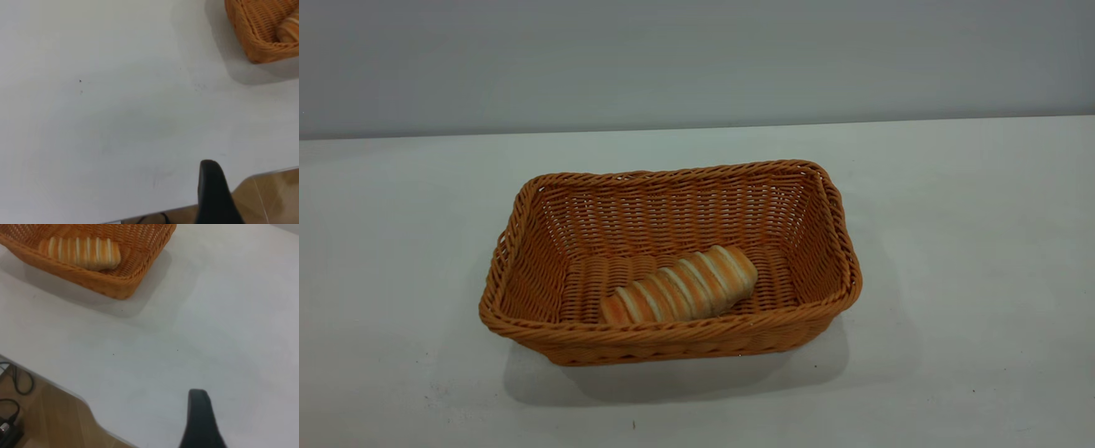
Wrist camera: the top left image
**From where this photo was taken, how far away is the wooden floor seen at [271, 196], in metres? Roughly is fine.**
I'd say 0.87 m.

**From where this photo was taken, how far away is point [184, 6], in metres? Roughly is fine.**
I'd say 0.55 m.

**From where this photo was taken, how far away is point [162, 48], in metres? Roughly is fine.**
I'd say 0.51 m.

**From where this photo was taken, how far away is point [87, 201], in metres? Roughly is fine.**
I'd say 0.41 m.

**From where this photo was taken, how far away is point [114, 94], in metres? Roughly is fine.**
I'd say 0.48 m.

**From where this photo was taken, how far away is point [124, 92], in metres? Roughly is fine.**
I'd say 0.48 m.

